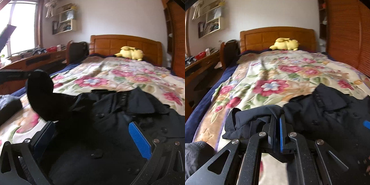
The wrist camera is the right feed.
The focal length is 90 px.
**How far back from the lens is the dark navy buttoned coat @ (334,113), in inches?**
The depth is 11.2 inches.

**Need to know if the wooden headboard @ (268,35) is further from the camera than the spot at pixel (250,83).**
yep

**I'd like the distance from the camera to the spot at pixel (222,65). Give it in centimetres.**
The camera is 83.2 centimetres from the spot at pixel (222,65).

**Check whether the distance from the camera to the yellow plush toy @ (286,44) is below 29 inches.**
nope

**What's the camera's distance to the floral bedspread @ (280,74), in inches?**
Roughly 25.5 inches.

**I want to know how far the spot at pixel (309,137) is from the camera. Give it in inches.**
9.1 inches or so.

